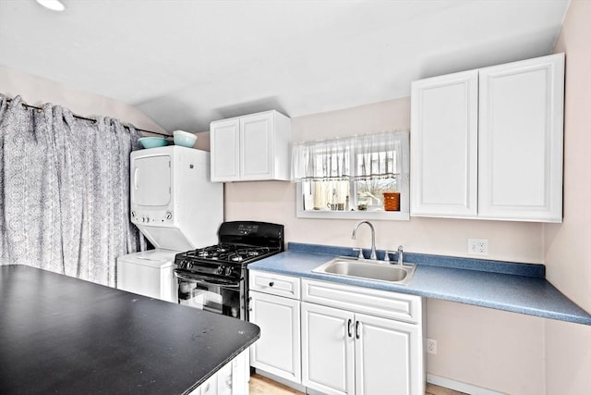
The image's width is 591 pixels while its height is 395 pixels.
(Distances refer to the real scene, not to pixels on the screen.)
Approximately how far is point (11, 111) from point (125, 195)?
3.54ft

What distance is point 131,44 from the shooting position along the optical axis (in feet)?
6.73

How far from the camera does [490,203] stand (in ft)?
5.65

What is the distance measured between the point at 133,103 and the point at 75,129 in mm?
678

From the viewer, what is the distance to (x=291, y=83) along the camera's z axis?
242cm

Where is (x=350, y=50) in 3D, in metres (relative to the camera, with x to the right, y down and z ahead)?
(0.38, -1.02, 2.01)

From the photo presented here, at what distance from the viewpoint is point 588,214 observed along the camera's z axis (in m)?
1.22

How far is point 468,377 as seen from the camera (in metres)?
2.07

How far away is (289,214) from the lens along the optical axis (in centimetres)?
283

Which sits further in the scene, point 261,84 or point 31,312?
point 261,84

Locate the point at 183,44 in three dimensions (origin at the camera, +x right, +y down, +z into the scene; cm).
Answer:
(-79, -107, 203)

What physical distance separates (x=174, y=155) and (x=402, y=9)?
2.16 m

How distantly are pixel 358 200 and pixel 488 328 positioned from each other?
1298 mm

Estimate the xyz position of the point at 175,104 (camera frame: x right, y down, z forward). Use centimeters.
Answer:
(-125, -97, 301)

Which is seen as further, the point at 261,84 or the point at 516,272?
the point at 261,84

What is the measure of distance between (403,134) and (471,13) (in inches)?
33.4

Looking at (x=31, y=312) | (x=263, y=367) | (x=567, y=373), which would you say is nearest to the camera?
(x=31, y=312)

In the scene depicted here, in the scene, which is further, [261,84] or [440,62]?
[261,84]

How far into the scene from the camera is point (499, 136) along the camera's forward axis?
5.55ft

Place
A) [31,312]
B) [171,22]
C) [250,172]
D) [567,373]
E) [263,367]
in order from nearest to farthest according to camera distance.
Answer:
[31,312] < [567,373] < [171,22] < [263,367] < [250,172]

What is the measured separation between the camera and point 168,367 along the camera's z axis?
702 millimetres

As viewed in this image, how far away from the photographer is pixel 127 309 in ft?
3.43

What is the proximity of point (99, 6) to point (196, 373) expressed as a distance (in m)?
2.02
